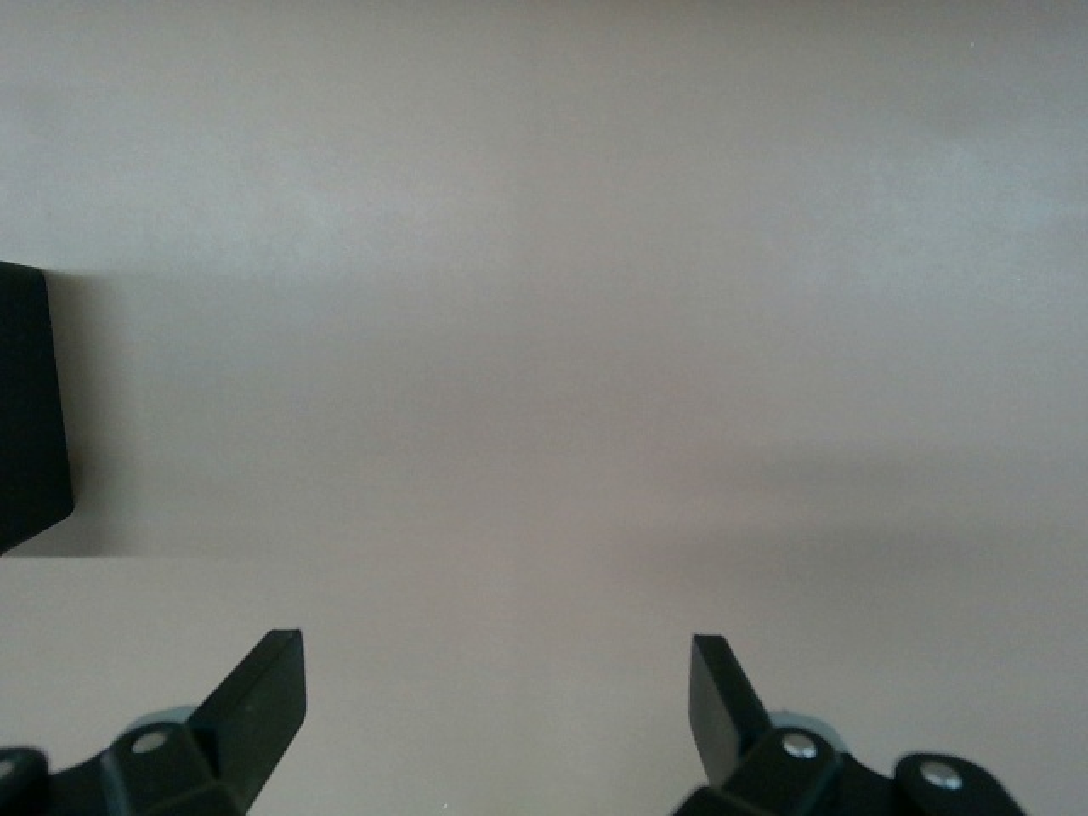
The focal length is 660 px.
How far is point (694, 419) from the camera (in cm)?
57.3
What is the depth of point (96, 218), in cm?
55.5
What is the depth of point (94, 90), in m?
0.54
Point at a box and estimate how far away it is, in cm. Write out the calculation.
Pixel: (29, 408)
Edge pixels: (37, 269), (37, 534)
Size in pixels = 534 - 269 = 265 px
Actual size ≈ 22.2 cm
Depth = focal length · actual size / size in pixels = 660 · 22.2 / 265 = 55.3 cm
